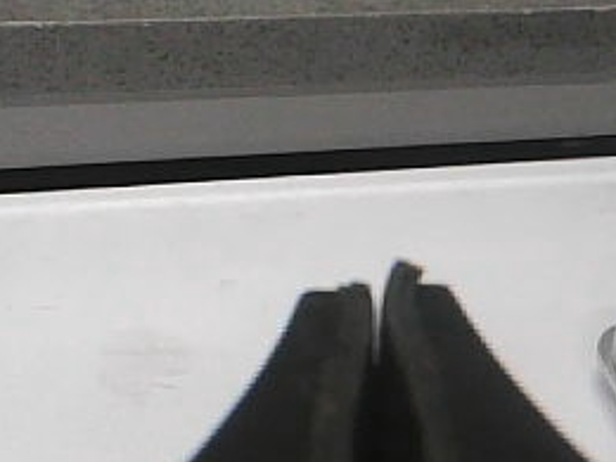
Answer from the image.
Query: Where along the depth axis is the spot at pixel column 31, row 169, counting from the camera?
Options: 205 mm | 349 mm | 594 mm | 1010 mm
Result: 594 mm
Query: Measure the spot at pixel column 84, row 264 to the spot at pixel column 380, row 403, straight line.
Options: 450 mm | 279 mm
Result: 450 mm
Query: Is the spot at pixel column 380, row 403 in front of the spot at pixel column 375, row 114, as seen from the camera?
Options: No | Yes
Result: Yes
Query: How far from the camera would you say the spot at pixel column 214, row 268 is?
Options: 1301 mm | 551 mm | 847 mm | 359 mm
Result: 551 mm
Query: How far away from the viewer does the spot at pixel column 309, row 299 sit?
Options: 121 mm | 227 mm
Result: 121 mm
